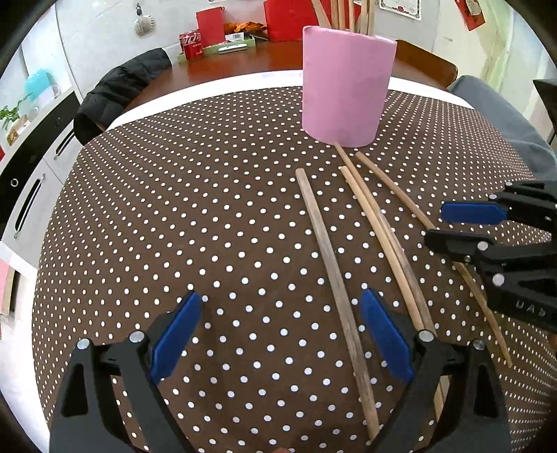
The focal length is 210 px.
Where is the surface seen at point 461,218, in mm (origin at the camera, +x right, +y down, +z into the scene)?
(138, -12, 121)

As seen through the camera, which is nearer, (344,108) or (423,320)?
(423,320)

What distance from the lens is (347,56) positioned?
11.1cm

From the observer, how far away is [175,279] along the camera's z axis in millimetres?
122

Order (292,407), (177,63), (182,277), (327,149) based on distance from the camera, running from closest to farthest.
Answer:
(292,407) < (182,277) < (327,149) < (177,63)

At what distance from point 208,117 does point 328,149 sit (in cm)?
15.5

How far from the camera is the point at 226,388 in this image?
90mm

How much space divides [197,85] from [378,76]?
0.334 meters

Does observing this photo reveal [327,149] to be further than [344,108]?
Yes

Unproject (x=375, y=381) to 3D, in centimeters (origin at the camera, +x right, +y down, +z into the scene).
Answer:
(5.2, 8.2, 8.9)

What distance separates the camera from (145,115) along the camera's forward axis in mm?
259

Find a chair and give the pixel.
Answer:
[122, 87]

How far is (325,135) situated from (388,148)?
6.7 centimetres

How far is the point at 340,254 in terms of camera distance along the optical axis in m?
0.129

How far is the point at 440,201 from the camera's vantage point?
14.9cm

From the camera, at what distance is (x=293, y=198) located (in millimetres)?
153

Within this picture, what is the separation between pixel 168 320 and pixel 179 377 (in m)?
0.045

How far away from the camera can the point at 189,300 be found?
0.325 feet
